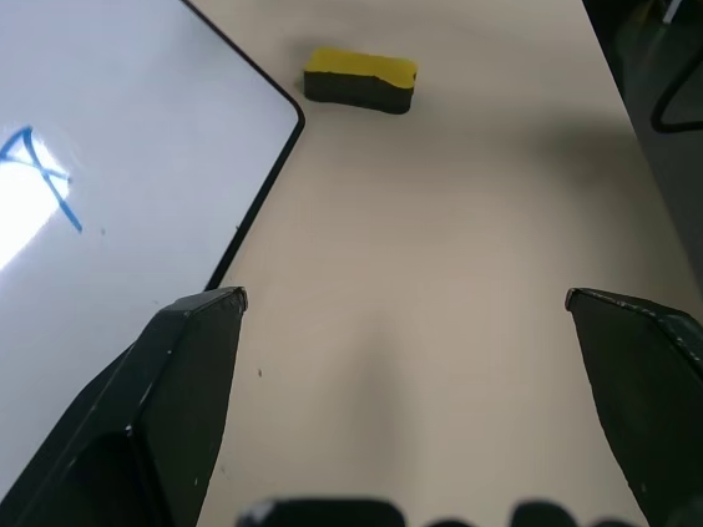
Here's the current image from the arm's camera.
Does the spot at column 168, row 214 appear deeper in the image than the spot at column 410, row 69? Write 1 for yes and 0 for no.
0
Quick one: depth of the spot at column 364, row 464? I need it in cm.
16.7 cm
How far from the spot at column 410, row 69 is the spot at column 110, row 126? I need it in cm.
18.4 cm
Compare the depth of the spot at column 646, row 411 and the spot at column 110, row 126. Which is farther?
the spot at column 110, row 126
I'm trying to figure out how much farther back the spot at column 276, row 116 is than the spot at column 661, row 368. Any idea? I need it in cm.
19.6 cm
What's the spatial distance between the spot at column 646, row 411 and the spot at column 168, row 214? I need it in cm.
17.1 cm
